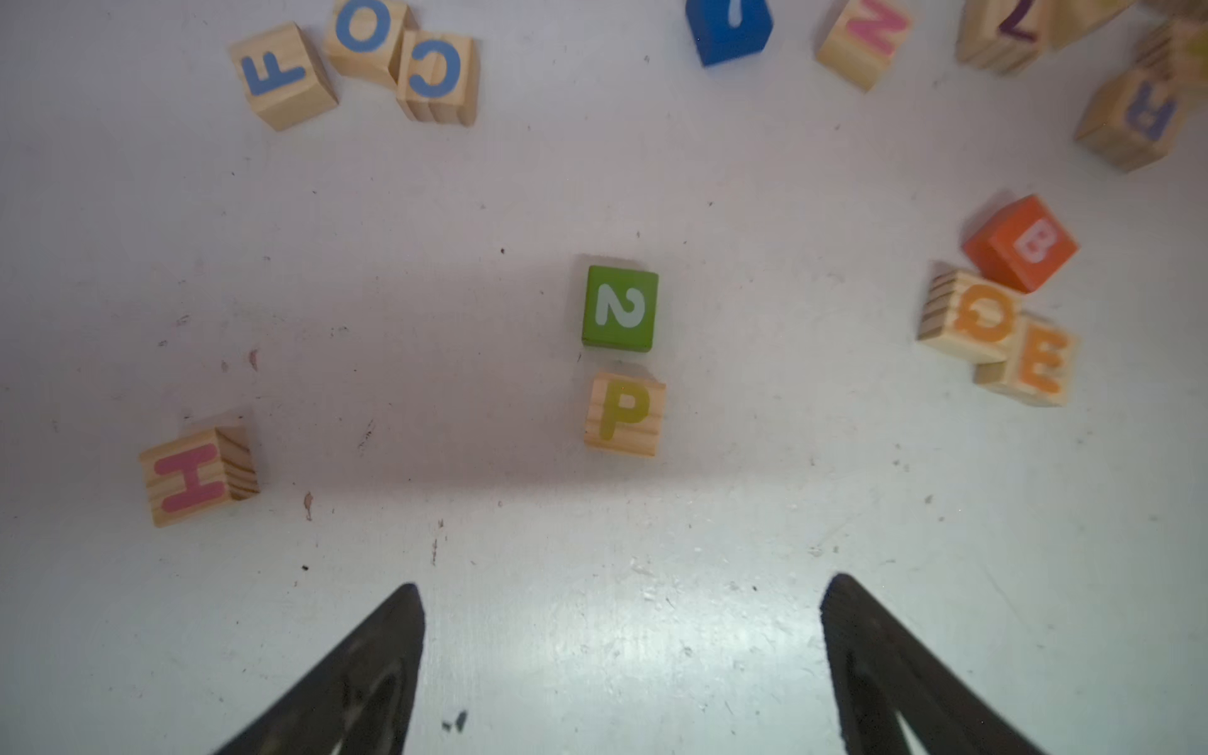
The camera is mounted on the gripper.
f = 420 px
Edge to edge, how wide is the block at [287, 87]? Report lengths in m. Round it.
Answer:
Around 0.03 metres.
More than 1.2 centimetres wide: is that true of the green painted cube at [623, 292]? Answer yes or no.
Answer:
Yes.
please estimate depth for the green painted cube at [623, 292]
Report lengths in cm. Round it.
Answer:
Around 17 centimetres.
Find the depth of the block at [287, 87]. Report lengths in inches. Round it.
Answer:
Around 7 inches.
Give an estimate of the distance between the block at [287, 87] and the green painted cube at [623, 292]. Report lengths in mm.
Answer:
Around 163 millimetres.
